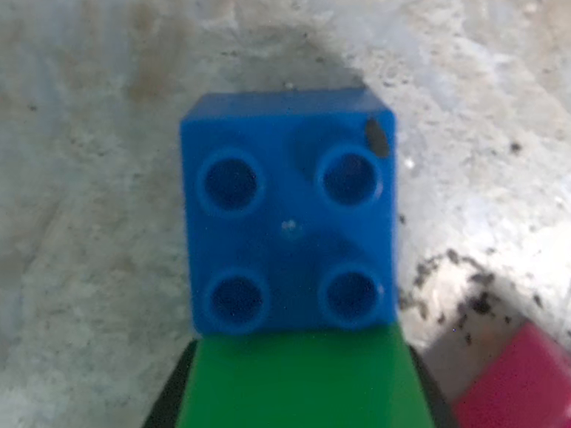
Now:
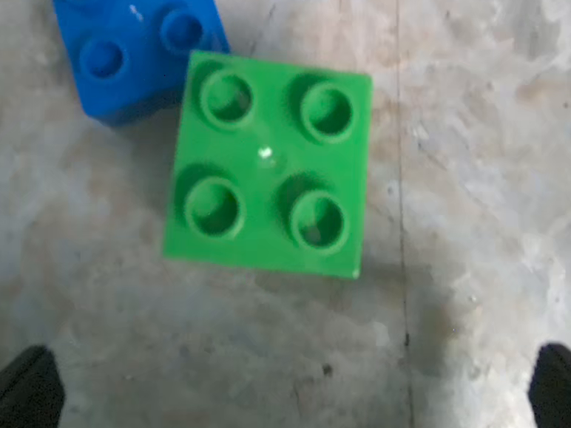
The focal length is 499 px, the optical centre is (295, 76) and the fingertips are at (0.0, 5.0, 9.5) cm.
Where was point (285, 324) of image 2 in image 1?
[483, 83]
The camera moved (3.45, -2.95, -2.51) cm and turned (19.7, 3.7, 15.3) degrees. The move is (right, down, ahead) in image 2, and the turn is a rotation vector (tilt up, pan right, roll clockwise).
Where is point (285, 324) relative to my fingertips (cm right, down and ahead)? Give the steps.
Match in image 1: (483, 83)
Lens distortion: small
Without the rotation = (483, 83) rotated by (-19.7, -3.7, -15.3) degrees = (474, 209)
Parallax in x = 474 - 285 = 189 px
Pixels from centre = 474 - 295 = 179 px
Depth = (focal length * move right - pixels from centre * move ahead) / parallax = (499 * 3.45 - 179 * (-2.51)) / 189 = (1721.55 - (-449.29)) / 189 = 2170.84 / 189 = 11.5 cm
Right of the camera ≈ -0.2 cm
Down from the camera ≈ 5.4 cm
From the fingertips = (right, down, depth) - fingertips = (-0.2, 5.4, 11.5) - (0.0, 5.0, 9.5) = (-0.2, 0.4, 2.0) cm
Would closing now pinch that exact spot? no
